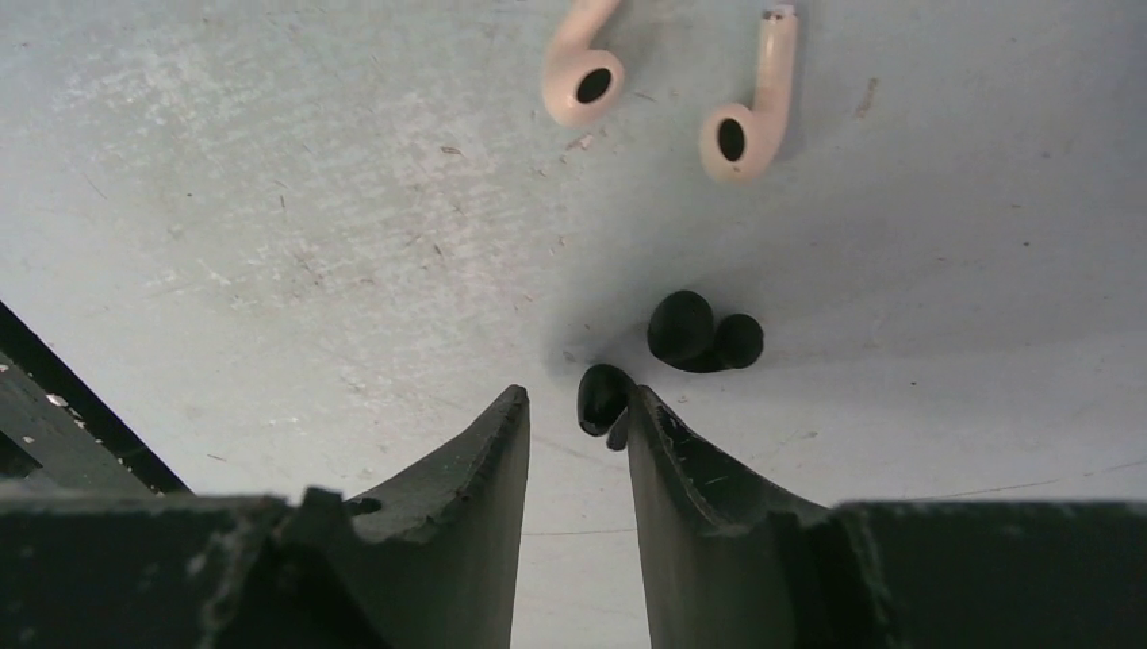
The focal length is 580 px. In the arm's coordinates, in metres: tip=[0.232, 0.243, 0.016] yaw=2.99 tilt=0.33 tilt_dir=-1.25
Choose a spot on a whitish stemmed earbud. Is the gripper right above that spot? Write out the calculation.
Whitish stemmed earbud: pixel (589, 75)
Spot straight below the gripper: (578, 382)
Offset right in the picture ≈ 0.005 m
Offset up in the picture ≈ 0.079 m
Picture right, in the arm's axes = (cos(yaw), sin(yaw)) = (cos(2.99), sin(2.99)) = (-0.989, 0.151)
Picture up, in the arm's axes = (-sin(yaw), cos(yaw)) = (-0.151, -0.989)
Move = offset right · picture right + offset up · picture up = 0.005 · (-0.989, 0.151) + 0.079 · (-0.151, -0.989) = (-0.017, -0.077) m
Goal = tip + move = (0.232, 0.243) + (-0.017, -0.077) = (0.215, 0.166) m
Distance to move = √((-0.017)² + (-0.077)²) = 0.079 m
Lined up (within 0.02 m)? 0.079 ≥ 0.02, so no
